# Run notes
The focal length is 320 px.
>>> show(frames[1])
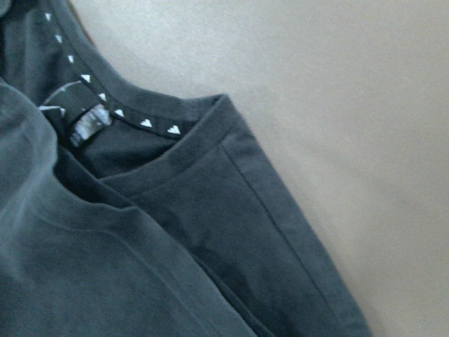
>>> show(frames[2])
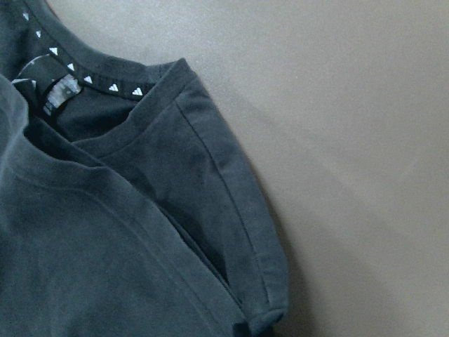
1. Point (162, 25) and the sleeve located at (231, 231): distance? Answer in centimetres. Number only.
14.0
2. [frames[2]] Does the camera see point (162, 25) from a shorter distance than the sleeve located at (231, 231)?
Nope
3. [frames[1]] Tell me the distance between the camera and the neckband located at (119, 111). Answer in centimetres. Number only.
20.1
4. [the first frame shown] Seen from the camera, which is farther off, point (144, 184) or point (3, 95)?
point (3, 95)
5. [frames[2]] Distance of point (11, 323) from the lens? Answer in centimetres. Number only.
20.1
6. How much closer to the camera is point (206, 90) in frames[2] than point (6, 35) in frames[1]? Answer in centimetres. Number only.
3.2
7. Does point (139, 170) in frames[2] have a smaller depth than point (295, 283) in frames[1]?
Nope
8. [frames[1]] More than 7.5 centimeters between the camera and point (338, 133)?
Yep
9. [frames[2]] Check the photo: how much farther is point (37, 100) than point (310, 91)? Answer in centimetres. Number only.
3.5
